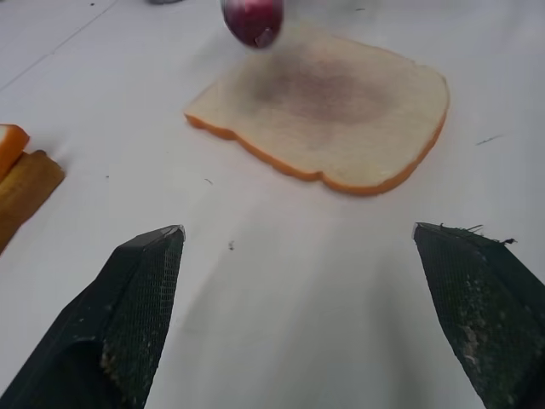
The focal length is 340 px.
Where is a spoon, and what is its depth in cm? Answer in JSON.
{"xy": [254, 20], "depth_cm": 14.6}
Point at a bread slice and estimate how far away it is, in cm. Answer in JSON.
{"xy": [334, 110], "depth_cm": 18.3}
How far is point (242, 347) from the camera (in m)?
0.133
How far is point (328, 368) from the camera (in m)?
0.123
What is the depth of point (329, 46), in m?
0.214
